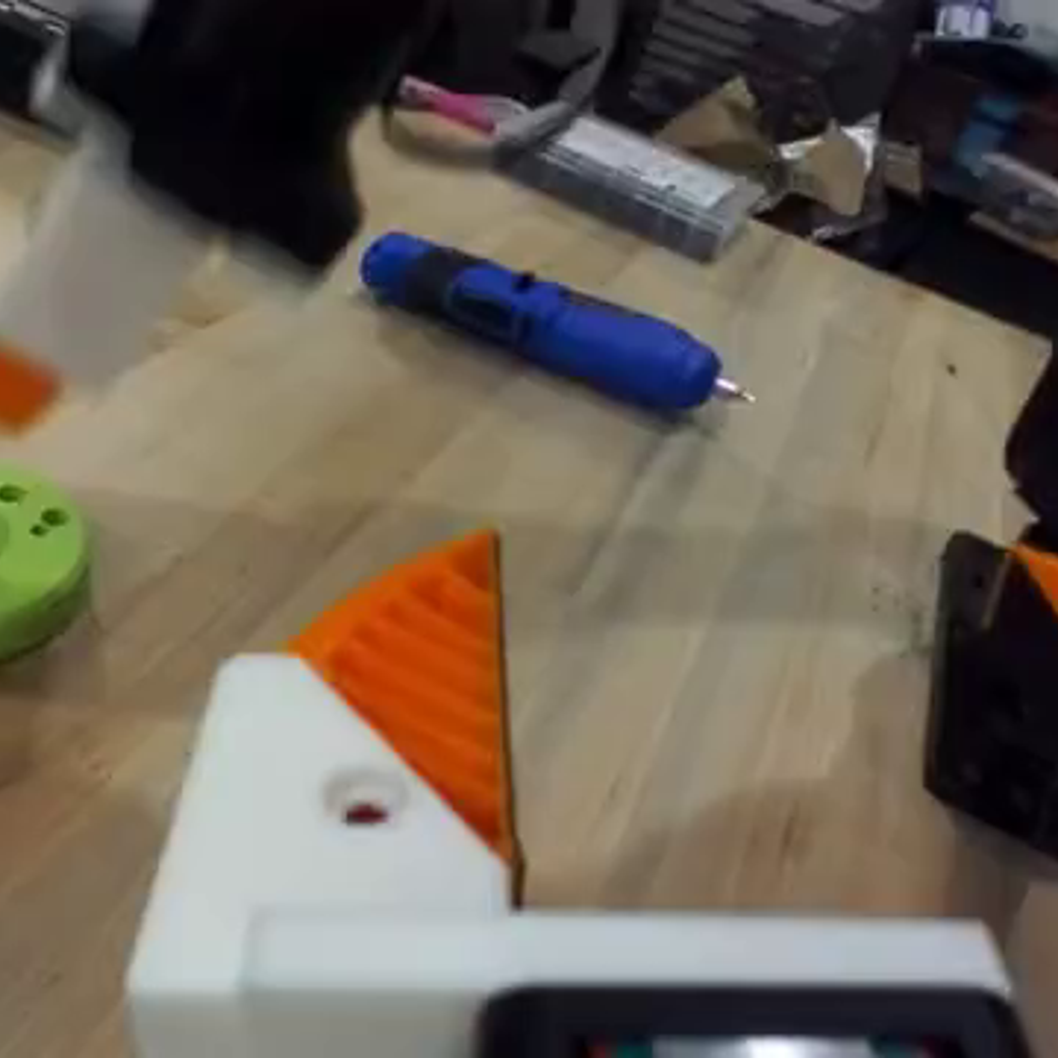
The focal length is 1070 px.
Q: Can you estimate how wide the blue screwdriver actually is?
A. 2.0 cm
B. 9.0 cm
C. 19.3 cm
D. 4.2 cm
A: D. 4.2 cm
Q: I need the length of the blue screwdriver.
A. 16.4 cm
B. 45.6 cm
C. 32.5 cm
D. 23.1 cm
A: D. 23.1 cm
